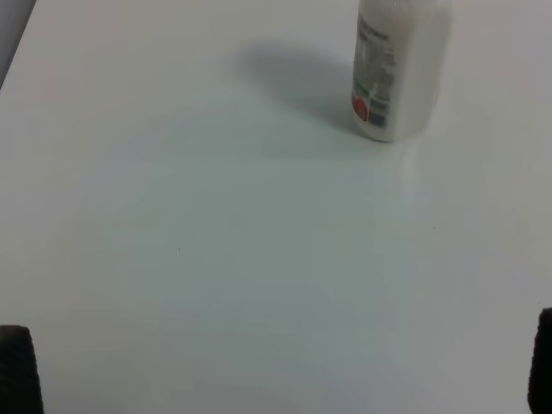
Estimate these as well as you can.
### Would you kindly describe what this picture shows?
A white bottle with a printed label stands on a pale, smooth surface, with dark gripper tips visible at the lower left and right edges.

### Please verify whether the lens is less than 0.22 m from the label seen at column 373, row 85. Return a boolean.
False

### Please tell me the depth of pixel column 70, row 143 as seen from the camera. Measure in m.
Roughly 0.467 m.

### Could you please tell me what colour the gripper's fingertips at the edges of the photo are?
Black

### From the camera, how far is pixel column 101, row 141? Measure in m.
It's 0.466 m away.

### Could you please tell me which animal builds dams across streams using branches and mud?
Beavers build dams across streams using branches and mud.

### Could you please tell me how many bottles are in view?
One bottle

